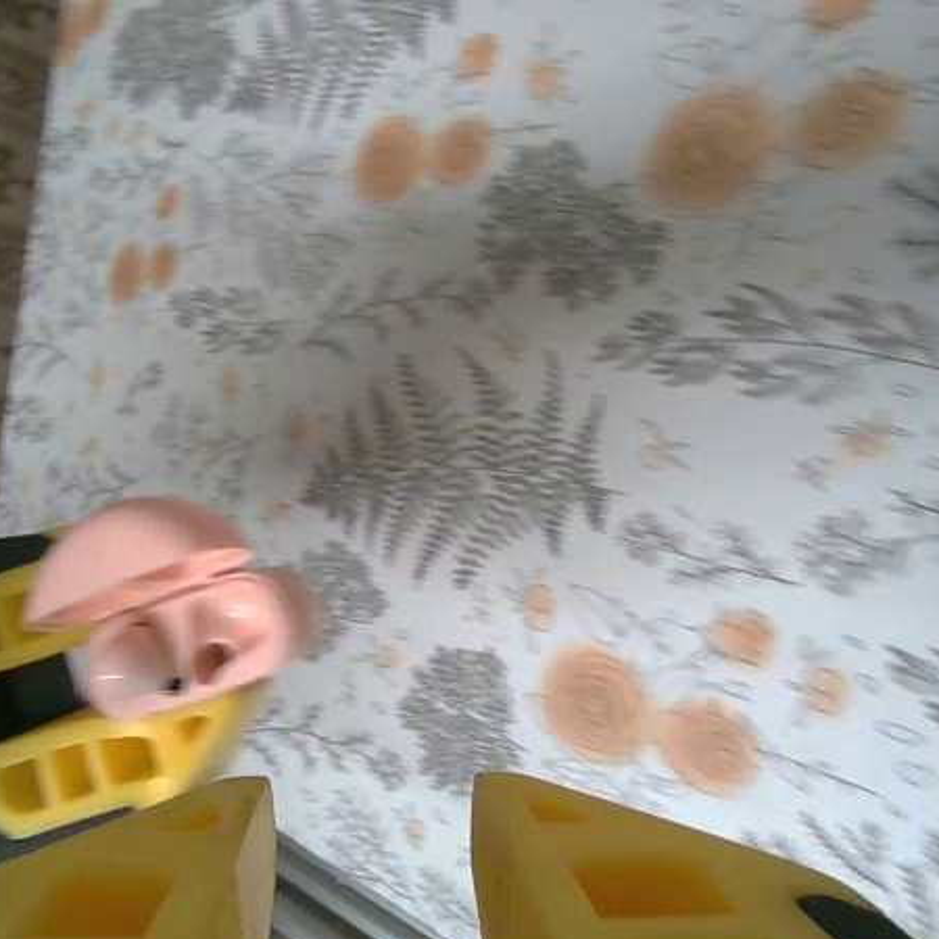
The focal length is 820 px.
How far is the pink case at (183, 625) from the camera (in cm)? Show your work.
Physical size: about 4.3 cm
Opposite edges: (92, 516), (235, 687)
Size in pixels = sqrt((235 - 92)^2 + (687 - 516)^2) = 223 px
Depth = focal length * physical size / size in pixels = 820 * 4.3 / 223 = 15.8 cm
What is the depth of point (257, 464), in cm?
42.0
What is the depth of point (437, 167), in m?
0.35
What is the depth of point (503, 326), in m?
0.33
